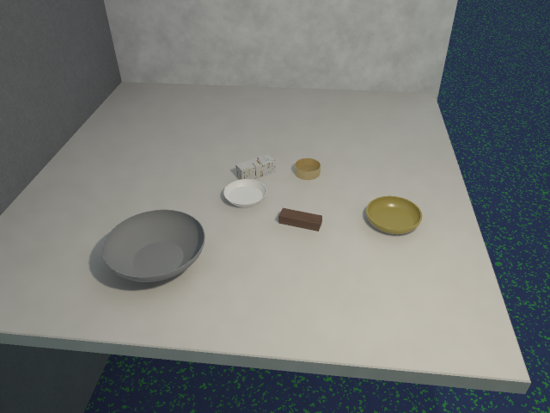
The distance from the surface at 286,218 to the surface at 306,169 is 0.185 m.
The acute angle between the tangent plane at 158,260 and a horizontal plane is 0°.
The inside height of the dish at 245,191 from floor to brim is 0.012 m.
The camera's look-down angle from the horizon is 38°.
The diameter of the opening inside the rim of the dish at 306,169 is 0.051 m.
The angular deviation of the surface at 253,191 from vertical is 88°.
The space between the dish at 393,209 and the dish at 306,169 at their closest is 0.141 m.
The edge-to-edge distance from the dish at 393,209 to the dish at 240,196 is 0.191 m.
